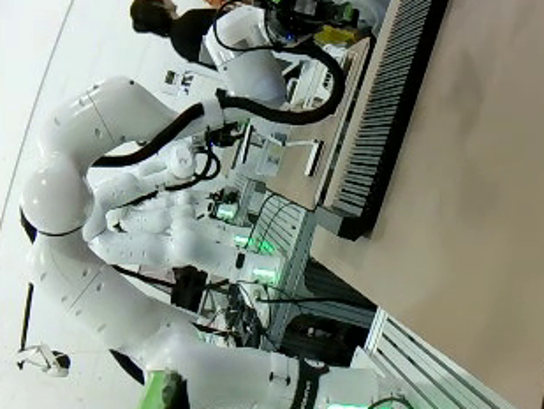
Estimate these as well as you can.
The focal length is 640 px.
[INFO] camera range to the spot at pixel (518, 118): 582 mm
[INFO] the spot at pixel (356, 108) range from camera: 1188 mm
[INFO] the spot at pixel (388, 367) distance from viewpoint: 1042 mm
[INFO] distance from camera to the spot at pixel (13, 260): 4888 mm
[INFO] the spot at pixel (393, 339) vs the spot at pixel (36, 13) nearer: the spot at pixel (393, 339)
